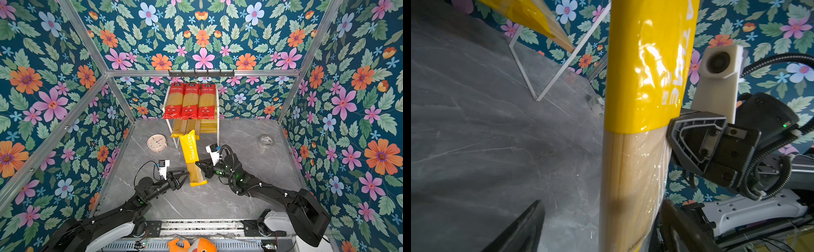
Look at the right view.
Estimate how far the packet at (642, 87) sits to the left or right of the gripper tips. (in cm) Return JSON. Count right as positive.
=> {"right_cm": 2.4}
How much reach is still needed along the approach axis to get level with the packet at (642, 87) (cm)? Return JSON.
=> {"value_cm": 2.5}
